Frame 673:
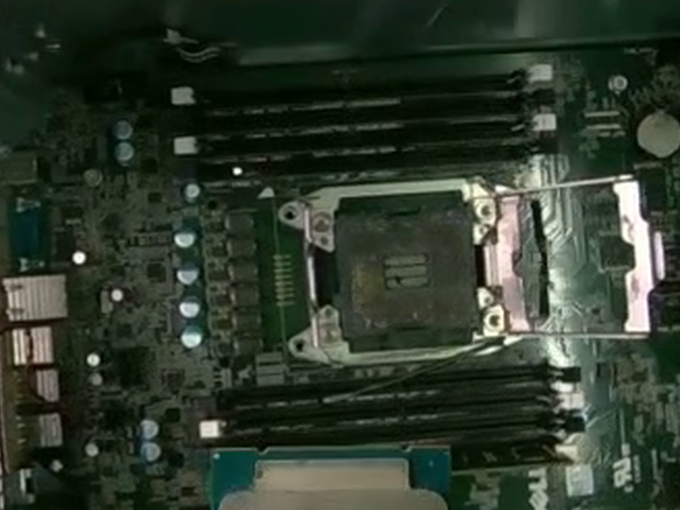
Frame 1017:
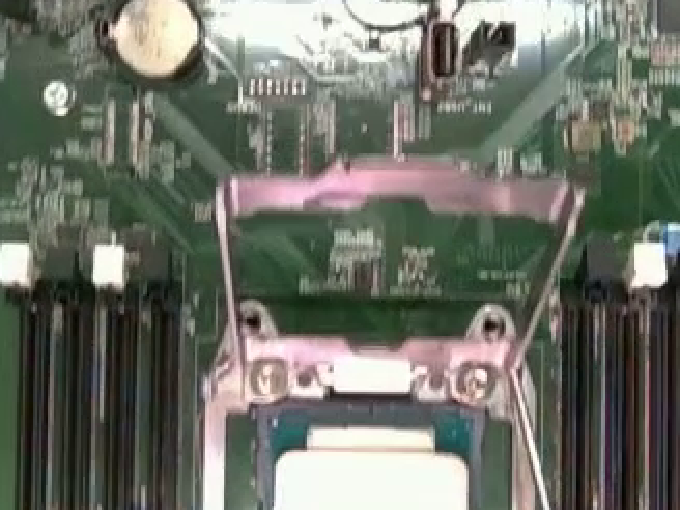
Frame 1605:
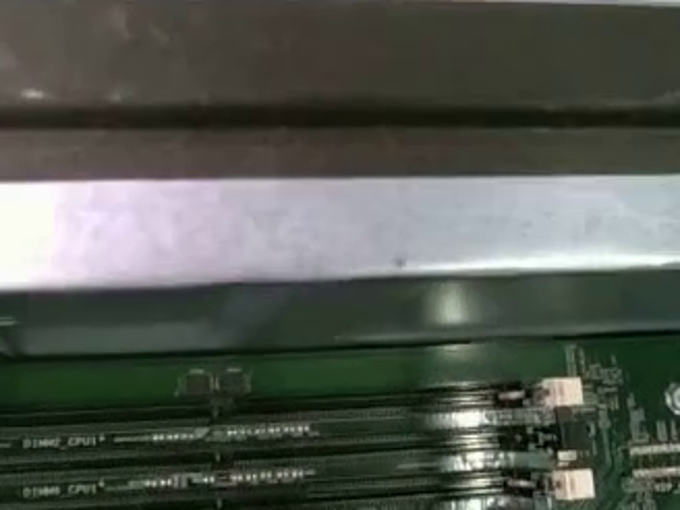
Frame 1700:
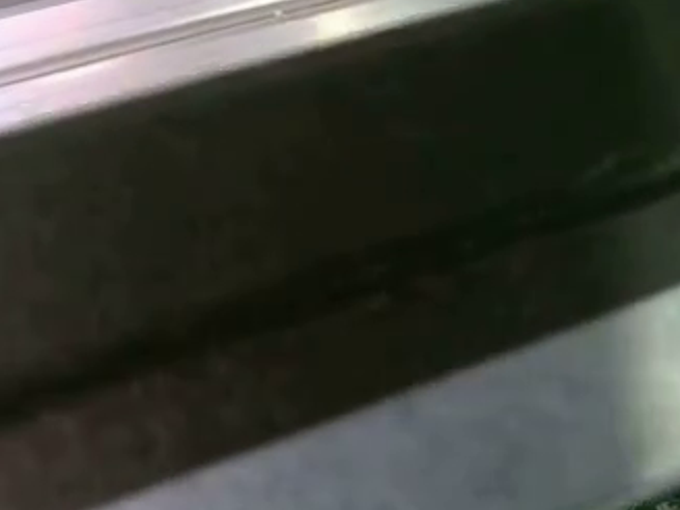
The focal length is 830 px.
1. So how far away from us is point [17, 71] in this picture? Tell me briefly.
It's about 18.8 cm away.
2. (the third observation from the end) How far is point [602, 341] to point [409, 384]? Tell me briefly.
They're about 4.5 cm apart.
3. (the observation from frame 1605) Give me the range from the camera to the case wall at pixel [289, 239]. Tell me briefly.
Roughly 5.0 cm from the viewpoint.
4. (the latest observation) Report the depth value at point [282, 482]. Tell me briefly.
Somewhere near 2.5 cm.
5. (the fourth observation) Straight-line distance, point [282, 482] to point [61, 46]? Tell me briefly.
Around 18.8 cm, point to point.
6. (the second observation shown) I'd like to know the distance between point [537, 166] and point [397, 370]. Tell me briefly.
~5.8 cm
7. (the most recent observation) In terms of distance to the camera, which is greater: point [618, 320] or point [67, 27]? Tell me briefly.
I think point [67, 27].
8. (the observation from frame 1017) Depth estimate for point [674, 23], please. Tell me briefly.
Depth: 19.7 cm.
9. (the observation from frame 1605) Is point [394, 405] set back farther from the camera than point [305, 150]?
Yes
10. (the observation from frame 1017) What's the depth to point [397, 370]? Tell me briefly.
About 18.6 cm.
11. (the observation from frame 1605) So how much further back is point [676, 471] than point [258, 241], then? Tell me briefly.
It's 16.3 cm farther away.
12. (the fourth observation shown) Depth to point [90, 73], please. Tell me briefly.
Looks like 19.1 cm.
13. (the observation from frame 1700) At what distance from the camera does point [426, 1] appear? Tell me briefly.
About 21.3 cm.
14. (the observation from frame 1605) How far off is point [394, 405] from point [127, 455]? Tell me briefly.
It comes to 6.4 cm.
